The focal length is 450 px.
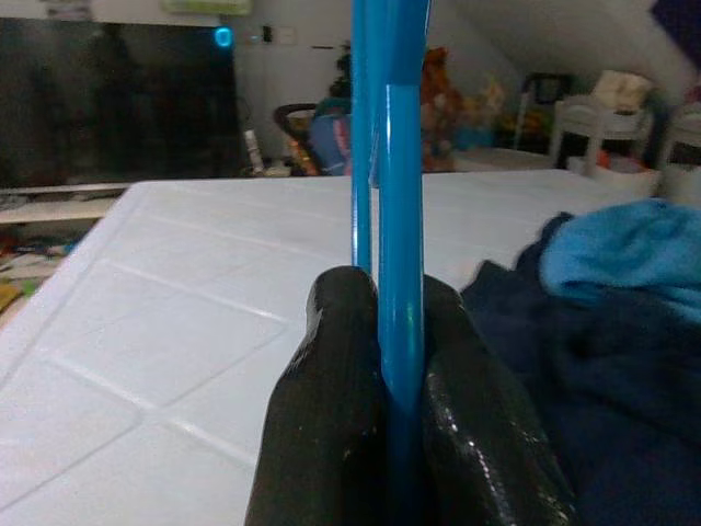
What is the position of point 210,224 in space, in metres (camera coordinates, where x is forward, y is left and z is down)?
(0.561, 0.181, -0.046)

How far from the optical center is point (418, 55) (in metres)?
0.068

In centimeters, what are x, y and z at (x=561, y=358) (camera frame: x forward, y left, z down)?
(22.6, -10.6, 5.0)

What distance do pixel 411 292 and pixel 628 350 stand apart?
0.208m

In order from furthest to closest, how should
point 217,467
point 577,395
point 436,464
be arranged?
point 217,467, point 577,395, point 436,464

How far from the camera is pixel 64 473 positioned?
0.226 m

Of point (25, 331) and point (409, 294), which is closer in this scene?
point (409, 294)

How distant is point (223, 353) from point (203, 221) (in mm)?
294

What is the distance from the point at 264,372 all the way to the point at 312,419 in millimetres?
256

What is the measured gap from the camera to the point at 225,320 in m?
0.359

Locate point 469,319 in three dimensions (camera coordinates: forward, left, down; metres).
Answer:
(0.074, -0.019, 0.010)

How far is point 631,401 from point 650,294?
11.4 cm

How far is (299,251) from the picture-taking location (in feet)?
1.600

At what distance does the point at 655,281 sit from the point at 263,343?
0.262 m

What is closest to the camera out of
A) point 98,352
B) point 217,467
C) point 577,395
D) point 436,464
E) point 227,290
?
point 436,464

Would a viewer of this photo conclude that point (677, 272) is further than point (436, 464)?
Yes

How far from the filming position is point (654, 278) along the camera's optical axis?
0.267 m

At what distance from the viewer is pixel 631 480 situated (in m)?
0.161

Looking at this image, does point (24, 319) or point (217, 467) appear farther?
point (24, 319)

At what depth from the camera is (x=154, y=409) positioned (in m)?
0.268

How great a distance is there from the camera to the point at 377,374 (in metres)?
0.065

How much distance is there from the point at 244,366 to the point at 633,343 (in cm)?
23.5

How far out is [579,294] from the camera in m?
0.271
